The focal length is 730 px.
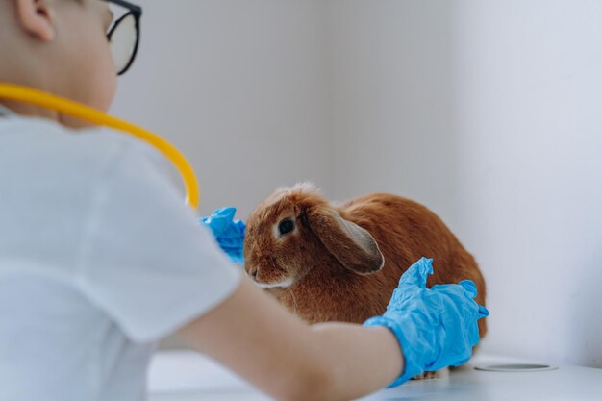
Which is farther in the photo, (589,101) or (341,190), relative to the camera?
(341,190)

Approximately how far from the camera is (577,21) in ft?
3.67

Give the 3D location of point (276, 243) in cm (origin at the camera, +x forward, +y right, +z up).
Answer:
(101, -3, -6)

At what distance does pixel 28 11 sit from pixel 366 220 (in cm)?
60

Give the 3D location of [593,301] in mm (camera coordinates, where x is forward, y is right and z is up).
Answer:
(1094, 439, -151)

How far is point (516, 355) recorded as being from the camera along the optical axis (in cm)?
125

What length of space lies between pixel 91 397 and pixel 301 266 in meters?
0.53

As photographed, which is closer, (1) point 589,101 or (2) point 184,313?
(2) point 184,313

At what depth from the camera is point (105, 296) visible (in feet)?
1.41

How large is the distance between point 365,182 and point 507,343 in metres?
0.52

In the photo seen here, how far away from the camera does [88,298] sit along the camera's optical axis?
1.53 ft

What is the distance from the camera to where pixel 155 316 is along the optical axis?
44 centimetres

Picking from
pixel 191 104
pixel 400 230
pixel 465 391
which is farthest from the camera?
pixel 191 104

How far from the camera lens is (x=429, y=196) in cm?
144

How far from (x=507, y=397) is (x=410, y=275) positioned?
0.17 metres

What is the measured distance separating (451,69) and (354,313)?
624 mm

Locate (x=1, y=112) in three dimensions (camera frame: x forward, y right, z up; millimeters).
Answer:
(543, -223, 65)

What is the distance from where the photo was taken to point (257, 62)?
175 centimetres

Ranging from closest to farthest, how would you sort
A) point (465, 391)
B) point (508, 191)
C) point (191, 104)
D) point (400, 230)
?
point (465, 391) → point (400, 230) → point (508, 191) → point (191, 104)

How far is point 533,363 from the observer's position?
1154 mm

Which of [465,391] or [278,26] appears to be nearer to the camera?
[465,391]

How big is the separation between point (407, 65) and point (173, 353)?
31.1 inches

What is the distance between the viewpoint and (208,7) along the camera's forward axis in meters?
1.71
